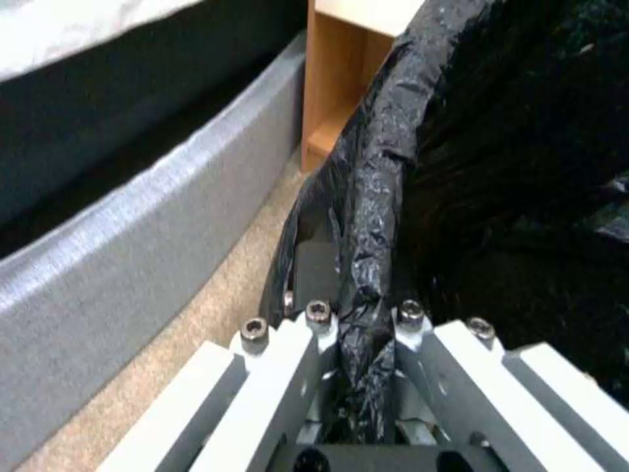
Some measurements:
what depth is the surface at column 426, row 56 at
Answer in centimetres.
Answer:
12.3 cm.
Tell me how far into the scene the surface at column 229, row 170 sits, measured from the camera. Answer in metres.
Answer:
0.513 m.
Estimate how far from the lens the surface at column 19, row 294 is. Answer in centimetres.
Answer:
31.0 cm.
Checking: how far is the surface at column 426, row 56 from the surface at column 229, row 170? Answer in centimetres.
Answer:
43.0 cm.
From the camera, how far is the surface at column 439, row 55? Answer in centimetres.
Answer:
12.4 cm.
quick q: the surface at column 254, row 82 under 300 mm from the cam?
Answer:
No.
